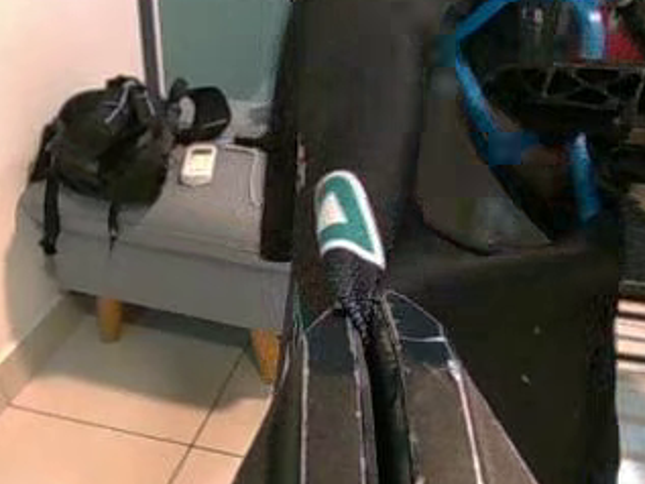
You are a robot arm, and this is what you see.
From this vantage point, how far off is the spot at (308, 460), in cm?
7.5

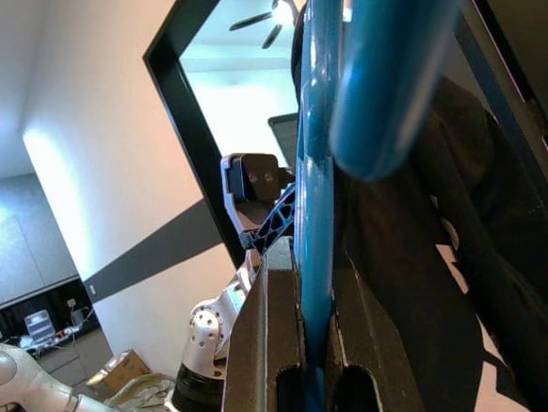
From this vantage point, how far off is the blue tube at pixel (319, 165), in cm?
7.6

